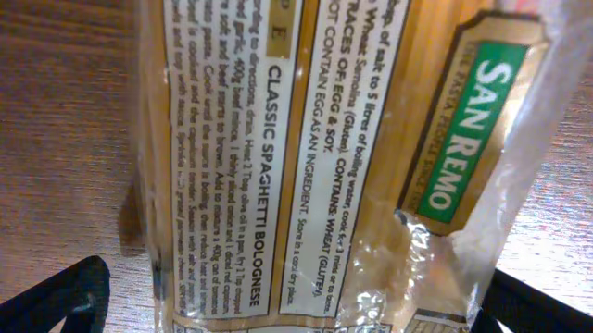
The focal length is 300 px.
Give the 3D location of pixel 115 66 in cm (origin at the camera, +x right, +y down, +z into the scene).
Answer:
(-5.7, -3.2, 9.3)

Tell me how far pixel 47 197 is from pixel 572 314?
15.6cm

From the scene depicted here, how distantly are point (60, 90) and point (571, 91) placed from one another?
0.163 metres

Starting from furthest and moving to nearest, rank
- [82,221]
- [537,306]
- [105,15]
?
[82,221]
[105,15]
[537,306]

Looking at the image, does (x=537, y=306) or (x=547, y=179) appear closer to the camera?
(x=537, y=306)

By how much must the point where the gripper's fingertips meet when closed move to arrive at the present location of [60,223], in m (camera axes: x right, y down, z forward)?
(-0.086, -0.013, 0.015)

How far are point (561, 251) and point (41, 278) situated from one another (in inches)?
7.86

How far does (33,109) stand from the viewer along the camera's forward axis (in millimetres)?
98

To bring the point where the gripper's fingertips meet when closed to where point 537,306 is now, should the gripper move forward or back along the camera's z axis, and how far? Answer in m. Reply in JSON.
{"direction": "back", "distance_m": 0.028}

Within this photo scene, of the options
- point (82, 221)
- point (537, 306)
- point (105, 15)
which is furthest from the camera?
point (82, 221)

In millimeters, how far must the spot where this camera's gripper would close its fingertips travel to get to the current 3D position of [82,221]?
81

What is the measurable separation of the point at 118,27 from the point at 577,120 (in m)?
0.150

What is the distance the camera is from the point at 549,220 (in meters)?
0.108

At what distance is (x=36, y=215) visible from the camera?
0.357 ft

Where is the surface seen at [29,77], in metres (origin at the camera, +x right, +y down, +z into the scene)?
(-0.085, -0.029, 0.095)

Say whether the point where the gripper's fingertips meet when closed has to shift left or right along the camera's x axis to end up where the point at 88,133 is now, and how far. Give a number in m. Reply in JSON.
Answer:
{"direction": "left", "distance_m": 0.069}

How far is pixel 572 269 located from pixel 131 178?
166mm

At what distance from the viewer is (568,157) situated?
4.01 inches

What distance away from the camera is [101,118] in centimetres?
9.8

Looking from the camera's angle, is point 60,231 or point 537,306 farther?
point 60,231

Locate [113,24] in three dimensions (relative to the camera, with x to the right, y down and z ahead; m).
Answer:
(-0.055, -0.043, 0.089)

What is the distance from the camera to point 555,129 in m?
0.098

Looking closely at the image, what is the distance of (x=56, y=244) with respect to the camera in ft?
0.369

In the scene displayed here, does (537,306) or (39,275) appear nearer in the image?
(537,306)

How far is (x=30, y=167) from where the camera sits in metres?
0.103

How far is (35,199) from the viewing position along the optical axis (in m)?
0.107
